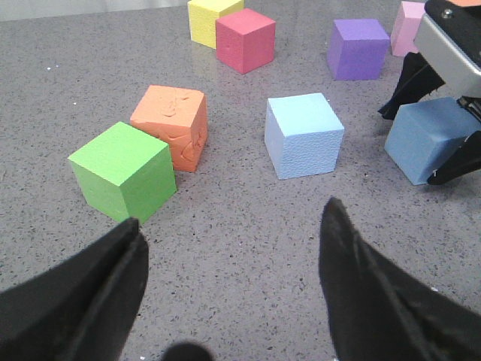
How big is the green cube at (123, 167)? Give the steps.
Physical size ≈ 8.4 cm
Edge pixels: (101, 135), (154, 212)
Apparent size = √((154 - 101)² + (212 - 135)²) = 93 px
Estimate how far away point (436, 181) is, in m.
0.349
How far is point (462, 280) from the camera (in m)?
0.301
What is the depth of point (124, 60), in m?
0.546
